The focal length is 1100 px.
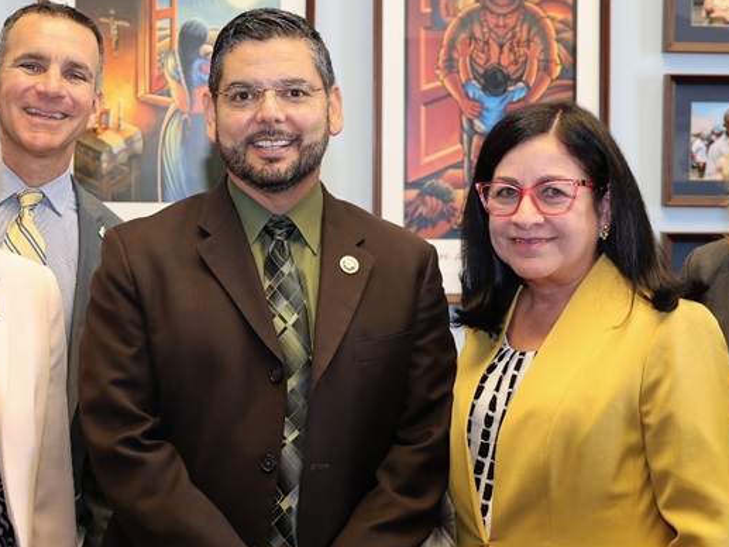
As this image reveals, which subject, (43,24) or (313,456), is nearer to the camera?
(313,456)

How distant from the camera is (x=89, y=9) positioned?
3.46 m

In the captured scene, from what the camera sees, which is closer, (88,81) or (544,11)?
(88,81)

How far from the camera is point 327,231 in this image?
2.06 meters

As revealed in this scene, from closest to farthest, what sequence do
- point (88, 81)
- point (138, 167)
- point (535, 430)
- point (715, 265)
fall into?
point (535, 430)
point (715, 265)
point (88, 81)
point (138, 167)

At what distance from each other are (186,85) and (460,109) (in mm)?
889

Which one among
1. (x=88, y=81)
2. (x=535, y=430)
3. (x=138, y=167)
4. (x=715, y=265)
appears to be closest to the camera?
(x=535, y=430)

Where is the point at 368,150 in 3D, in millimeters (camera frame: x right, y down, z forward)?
(14, -406, 3588)

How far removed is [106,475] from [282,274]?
0.47m

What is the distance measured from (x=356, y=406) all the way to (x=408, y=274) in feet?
0.91

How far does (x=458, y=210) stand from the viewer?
142 inches

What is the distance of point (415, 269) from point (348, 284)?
152 millimetres

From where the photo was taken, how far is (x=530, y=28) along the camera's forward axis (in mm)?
3527

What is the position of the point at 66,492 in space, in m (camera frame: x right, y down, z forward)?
(-0.54, 0.40, 1.99)

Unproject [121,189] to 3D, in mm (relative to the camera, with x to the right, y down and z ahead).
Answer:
(-782, -271, 3508)

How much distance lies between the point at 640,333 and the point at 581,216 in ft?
0.72

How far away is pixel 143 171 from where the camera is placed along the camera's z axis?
352cm

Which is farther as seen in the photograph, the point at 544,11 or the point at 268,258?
the point at 544,11

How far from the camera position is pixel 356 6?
3534mm

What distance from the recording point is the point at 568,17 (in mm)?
3528

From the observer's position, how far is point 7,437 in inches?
71.7

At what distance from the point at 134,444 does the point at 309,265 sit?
0.46 m

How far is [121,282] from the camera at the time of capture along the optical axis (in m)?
1.96
